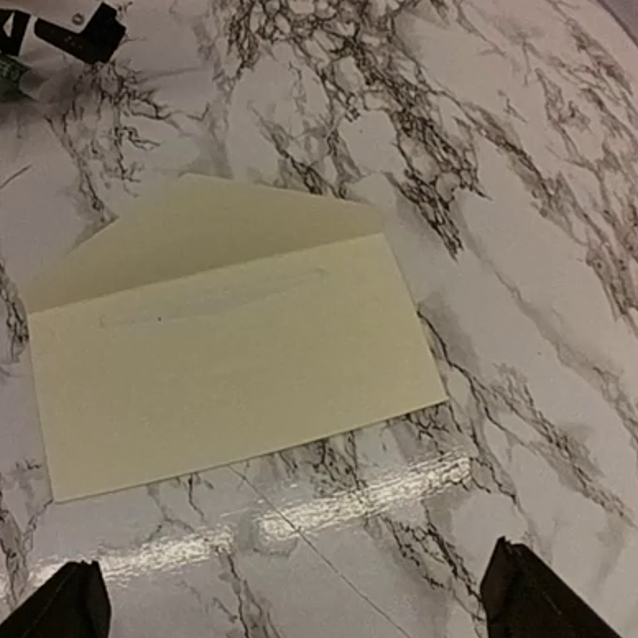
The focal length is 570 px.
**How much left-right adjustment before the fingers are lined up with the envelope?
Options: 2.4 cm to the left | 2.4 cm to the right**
2.4 cm to the left

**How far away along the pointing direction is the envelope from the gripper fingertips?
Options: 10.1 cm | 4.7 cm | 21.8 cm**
21.8 cm

